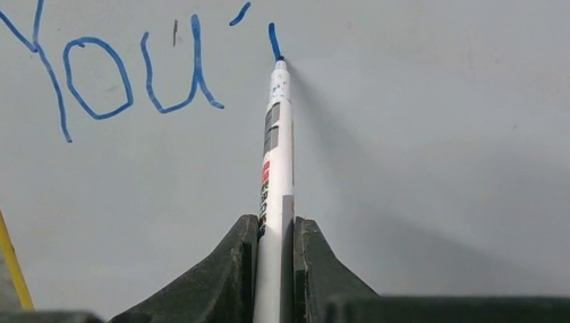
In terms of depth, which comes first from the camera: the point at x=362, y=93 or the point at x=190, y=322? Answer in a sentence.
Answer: Weighing the point at x=362, y=93 against the point at x=190, y=322 for camera distance, the nearer is the point at x=190, y=322.
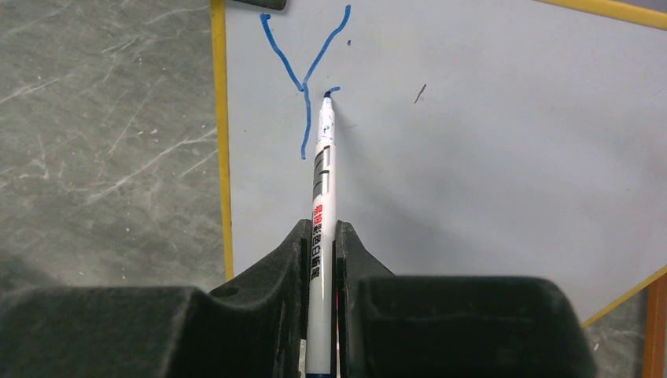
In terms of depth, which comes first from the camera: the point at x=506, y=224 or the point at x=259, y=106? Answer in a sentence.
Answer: Weighing the point at x=506, y=224 against the point at x=259, y=106 for camera distance, the nearer is the point at x=259, y=106.
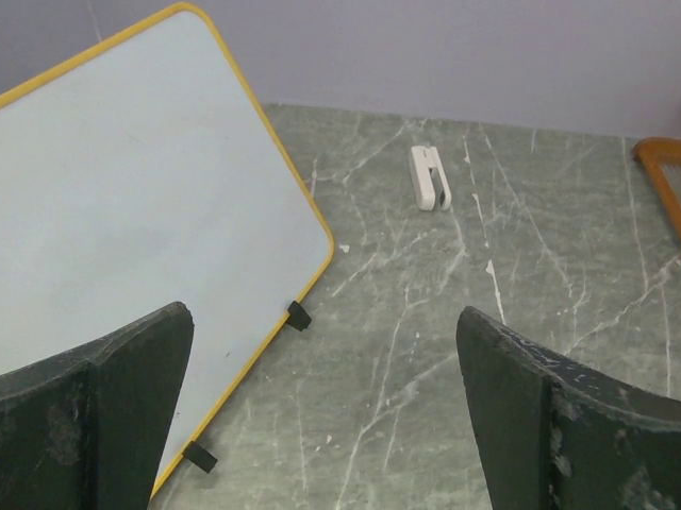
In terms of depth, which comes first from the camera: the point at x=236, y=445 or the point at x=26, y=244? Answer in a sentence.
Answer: Weighing the point at x=236, y=445 against the point at x=26, y=244 for camera distance, the nearer is the point at x=26, y=244.
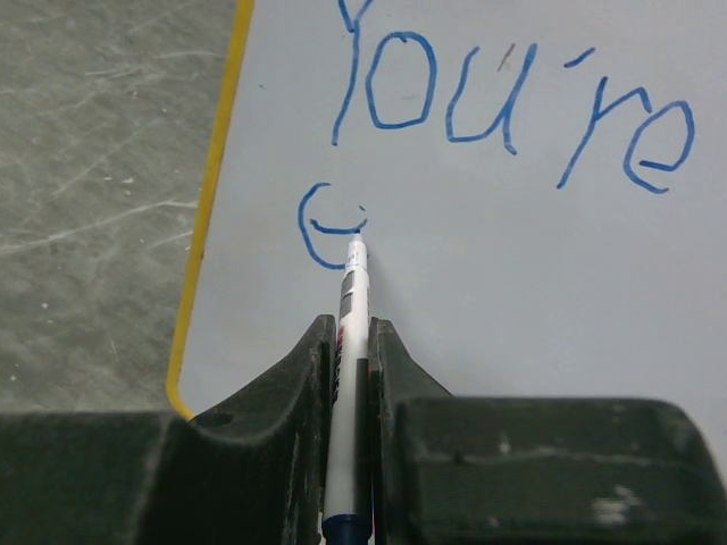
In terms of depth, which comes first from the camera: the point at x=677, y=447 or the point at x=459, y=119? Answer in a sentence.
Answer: Weighing the point at x=677, y=447 against the point at x=459, y=119 for camera distance, the nearer is the point at x=677, y=447.
